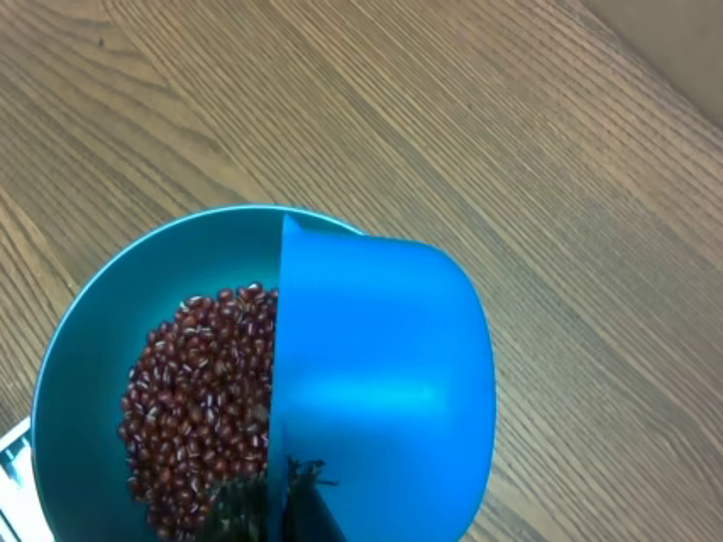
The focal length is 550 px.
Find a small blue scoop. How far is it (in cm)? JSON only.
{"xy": [383, 366], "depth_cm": 10.5}
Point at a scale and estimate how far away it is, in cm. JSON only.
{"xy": [0, 476], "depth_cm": 28.4}
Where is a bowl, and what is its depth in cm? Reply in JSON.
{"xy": [210, 251], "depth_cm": 24.7}
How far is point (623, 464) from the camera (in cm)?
30.1
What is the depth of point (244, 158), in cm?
34.1
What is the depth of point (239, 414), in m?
0.250
